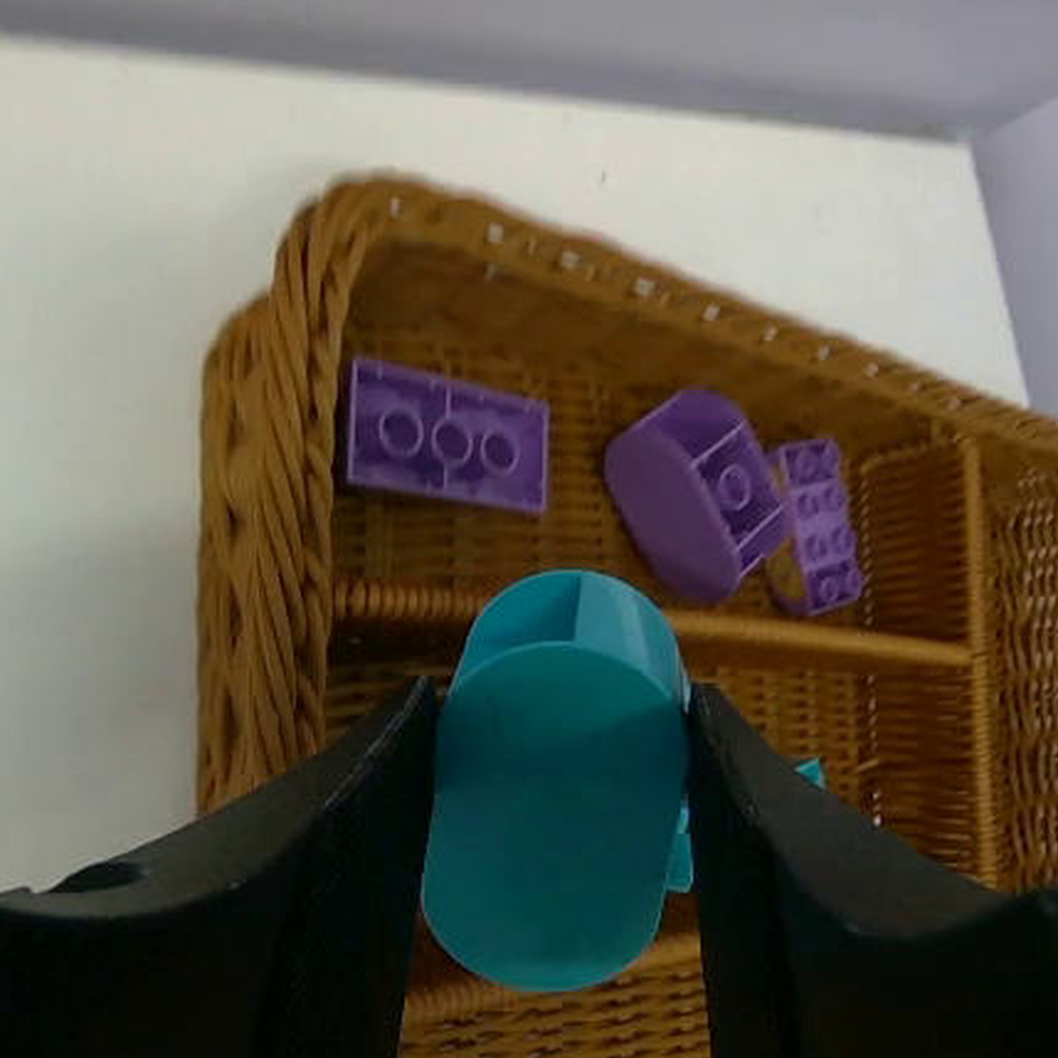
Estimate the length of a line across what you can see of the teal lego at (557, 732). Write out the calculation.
Physical size ≈ 6.6 cm
Edge pixels: (557, 570), (557, 990)
Apparent size = 990 - 570 = 420 px
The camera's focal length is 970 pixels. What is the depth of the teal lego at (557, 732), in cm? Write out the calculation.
Distance = focal length × physical size / apparent size = 970 × 6.6 / 420 = 15.2 cm
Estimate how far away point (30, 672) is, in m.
0.214
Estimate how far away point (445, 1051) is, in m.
0.258
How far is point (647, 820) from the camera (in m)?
0.140
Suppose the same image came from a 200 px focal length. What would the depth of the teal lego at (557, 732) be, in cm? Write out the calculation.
Distance = focal length × physical size / apparent size = 200 × 6.6 / 420 = 3.1 cm
